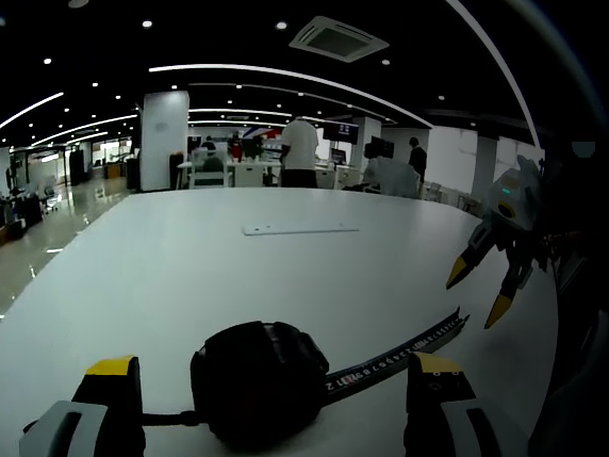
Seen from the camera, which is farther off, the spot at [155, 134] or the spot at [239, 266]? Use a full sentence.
Between the spot at [155, 134] and the spot at [239, 266], the more distant from the lens is the spot at [155, 134].
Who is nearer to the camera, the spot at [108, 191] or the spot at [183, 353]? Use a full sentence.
Between the spot at [108, 191] and the spot at [183, 353], the lens is nearest to the spot at [183, 353].
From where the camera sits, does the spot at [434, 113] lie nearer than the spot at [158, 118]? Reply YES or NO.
NO
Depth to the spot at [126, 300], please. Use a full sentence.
The range from the camera to the spot at [126, 300] is 0.21 metres.
